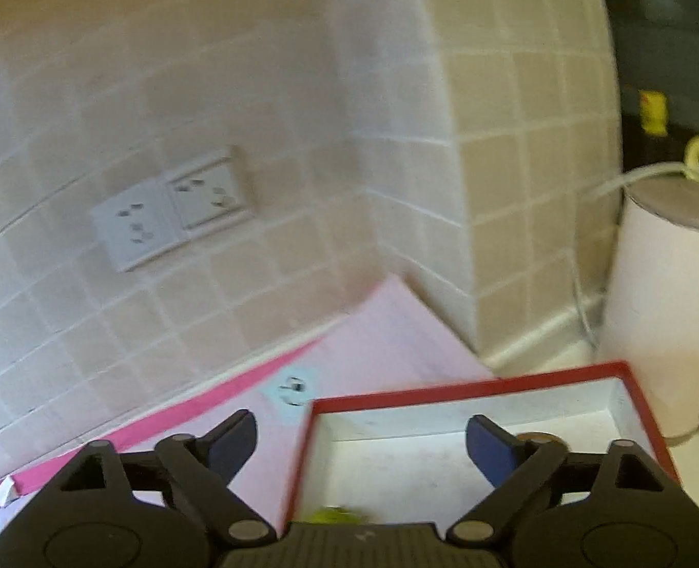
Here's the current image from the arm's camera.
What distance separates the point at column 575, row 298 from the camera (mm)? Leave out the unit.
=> 432
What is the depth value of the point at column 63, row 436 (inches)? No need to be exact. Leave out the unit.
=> 17
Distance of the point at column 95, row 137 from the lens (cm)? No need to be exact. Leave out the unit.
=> 33
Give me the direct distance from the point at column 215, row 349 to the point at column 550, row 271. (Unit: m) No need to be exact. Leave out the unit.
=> 0.43
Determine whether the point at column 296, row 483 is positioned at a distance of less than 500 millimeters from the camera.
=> Yep.
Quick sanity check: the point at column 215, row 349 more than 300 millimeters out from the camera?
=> Yep.
